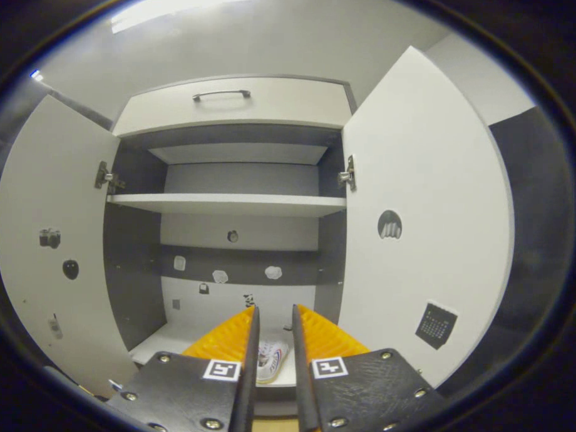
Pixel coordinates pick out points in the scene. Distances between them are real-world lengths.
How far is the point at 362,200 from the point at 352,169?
6.4 centimetres

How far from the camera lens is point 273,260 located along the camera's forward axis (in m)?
0.58

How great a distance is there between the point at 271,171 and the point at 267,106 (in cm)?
29.1

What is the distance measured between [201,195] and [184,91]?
27.5 cm

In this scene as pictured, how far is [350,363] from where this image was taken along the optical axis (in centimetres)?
6.0

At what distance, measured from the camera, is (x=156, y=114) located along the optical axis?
29.8 cm

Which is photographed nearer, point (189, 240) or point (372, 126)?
point (372, 126)

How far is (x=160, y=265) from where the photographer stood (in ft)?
1.77

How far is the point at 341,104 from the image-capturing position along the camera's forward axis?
1.117 feet

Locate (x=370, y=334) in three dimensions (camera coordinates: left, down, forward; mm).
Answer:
(-110, 170, 199)

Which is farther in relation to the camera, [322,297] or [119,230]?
[322,297]

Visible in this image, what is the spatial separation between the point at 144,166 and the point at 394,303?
61.9 centimetres

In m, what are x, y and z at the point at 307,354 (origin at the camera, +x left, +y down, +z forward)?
(-0.011, 0.076, 0.076)

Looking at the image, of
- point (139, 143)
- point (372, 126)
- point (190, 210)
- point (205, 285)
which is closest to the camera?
point (372, 126)

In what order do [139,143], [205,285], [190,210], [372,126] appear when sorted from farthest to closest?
1. [205,285]
2. [190,210]
3. [139,143]
4. [372,126]

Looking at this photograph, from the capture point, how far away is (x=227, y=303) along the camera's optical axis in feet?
1.80

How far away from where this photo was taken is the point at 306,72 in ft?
3.54

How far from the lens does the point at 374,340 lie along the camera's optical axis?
185 millimetres

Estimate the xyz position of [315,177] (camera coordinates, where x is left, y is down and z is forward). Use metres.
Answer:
(-0.086, -0.136, 0.609)

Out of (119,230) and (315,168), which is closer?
(119,230)

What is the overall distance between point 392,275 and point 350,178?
0.19 m

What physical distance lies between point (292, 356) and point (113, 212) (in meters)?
0.62

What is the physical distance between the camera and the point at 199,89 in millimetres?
312
